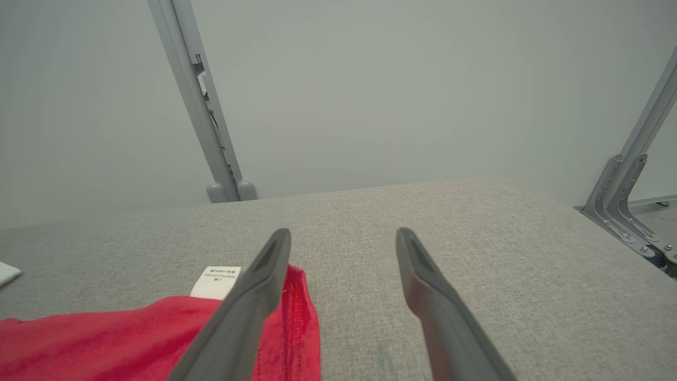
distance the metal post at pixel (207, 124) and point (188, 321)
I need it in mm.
Measured point to point, the metal post at pixel (207, 124) and point (188, 321) are 477 millimetres apart.
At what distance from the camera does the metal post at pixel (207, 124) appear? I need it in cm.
The metal post at pixel (207, 124) has a depth from the camera of 52.9 centimetres.
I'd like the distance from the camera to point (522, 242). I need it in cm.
The range from the camera to point (522, 242) is 22.1 centimetres.
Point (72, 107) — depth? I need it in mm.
The camera is separated from point (72, 107) by 478 millimetres.
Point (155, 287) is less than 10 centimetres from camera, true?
no
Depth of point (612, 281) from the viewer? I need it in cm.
From the viewpoint of this photo, point (612, 281) is 18.1 centimetres away.
